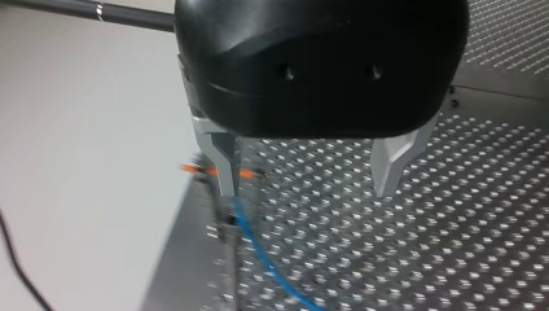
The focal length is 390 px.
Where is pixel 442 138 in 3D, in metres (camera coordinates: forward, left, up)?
(0.456, -0.189, 0.034)

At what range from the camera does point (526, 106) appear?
1.683ft

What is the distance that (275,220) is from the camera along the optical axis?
1.177ft

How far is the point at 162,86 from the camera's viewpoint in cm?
51.1

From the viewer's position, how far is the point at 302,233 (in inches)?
13.93

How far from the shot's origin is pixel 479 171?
426mm

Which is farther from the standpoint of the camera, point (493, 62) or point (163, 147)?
point (493, 62)

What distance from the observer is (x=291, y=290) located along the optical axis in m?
0.310

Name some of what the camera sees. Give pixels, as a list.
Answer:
- blue cable (263, 255)

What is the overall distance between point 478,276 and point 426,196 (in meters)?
0.089

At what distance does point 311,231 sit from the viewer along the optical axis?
0.354 metres

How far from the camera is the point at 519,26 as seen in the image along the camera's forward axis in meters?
0.671

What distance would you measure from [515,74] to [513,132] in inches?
5.51

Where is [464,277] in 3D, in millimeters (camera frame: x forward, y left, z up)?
(335, -157, -93)

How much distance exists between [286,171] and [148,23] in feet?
1.341

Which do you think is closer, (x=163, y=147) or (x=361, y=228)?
(x=361, y=228)

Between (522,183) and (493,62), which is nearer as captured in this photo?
(522,183)

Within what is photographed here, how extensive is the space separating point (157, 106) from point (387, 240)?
313 mm
